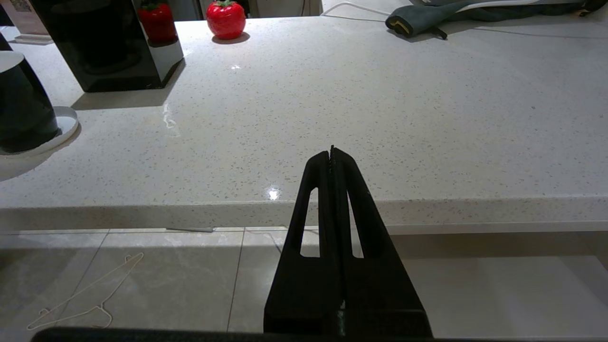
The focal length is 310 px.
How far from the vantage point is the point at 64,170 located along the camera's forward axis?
1.094 feet

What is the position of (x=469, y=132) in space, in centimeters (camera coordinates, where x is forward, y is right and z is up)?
(34.8, 18.5, 4.2)

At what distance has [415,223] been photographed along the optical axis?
304 millimetres

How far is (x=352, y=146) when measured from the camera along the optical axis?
0.338 meters

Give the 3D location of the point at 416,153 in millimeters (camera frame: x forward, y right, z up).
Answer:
(326, 116, 17)

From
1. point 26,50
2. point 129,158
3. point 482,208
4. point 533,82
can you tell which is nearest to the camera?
point 482,208

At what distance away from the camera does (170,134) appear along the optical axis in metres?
0.373

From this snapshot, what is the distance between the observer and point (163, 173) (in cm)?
32.0

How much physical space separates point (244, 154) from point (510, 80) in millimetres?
375

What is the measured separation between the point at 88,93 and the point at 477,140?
21.40 inches

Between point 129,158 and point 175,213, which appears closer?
point 175,213

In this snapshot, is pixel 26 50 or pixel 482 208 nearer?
pixel 482 208

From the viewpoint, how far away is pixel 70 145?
1.202 feet

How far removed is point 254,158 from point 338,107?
0.136 meters

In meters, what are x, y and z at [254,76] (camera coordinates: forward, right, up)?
(0.471, -0.081, 0.144)

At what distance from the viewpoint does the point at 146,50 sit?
43.0cm

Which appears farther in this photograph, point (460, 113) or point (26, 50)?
point (26, 50)

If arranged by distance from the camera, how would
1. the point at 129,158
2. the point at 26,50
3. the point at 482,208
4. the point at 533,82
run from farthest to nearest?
the point at 26,50, the point at 533,82, the point at 129,158, the point at 482,208

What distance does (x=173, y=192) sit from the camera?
0.300 m

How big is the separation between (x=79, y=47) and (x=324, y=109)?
1.170ft

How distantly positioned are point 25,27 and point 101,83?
0.399 metres

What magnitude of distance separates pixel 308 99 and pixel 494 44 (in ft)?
1.103

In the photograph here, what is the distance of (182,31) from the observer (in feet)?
2.111
